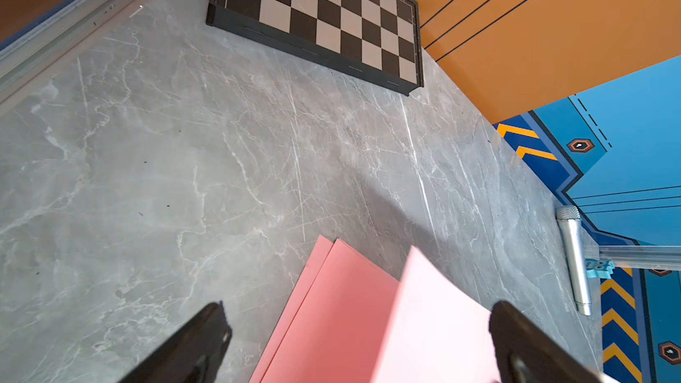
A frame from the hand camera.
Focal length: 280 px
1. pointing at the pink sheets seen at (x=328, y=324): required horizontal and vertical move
Go 3.7 centimetres to the left and 21.9 centimetres down.
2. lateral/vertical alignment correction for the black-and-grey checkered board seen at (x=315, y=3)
Approximately 5.9 centimetres to the left and 9.6 centimetres up.
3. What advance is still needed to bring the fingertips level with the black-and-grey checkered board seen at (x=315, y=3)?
35.2 centimetres.
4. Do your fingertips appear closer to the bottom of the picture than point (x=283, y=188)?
Yes.
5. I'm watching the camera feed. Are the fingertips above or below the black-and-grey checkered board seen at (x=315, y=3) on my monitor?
In the image, the fingertips are below the black-and-grey checkered board seen at (x=315, y=3).
